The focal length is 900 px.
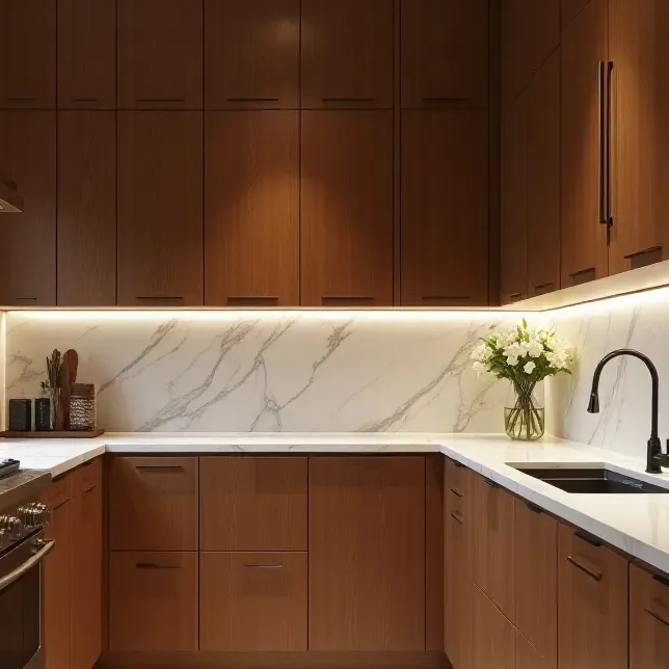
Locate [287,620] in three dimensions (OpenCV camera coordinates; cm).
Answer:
(-19, 114, 356)

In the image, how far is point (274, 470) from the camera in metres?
3.57

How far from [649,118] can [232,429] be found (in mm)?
2450

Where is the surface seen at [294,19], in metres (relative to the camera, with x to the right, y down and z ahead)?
(-0.17, -1.34, 3.88)

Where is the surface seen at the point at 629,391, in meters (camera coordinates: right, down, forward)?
(1.00, 0.20, 3.18)

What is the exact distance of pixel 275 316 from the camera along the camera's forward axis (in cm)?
417

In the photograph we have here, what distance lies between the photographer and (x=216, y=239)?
3832mm

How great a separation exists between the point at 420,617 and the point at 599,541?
185 cm

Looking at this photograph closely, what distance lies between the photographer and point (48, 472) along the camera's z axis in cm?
266

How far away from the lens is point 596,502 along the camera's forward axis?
2116 millimetres

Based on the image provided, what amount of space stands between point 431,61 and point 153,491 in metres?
2.15

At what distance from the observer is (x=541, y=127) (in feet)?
10.7

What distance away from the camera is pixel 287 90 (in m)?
3.88

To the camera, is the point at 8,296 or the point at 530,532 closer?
the point at 530,532

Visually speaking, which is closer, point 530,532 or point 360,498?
point 530,532

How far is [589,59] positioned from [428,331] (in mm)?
1737

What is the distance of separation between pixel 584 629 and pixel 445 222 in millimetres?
2216

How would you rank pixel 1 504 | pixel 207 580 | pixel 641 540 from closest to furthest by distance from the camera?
pixel 641 540
pixel 1 504
pixel 207 580

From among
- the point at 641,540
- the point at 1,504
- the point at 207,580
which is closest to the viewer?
the point at 641,540

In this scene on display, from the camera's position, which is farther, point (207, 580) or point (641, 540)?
point (207, 580)

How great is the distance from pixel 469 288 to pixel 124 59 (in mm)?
1765

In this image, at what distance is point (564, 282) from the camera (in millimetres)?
2963

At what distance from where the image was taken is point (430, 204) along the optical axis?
3.91 meters
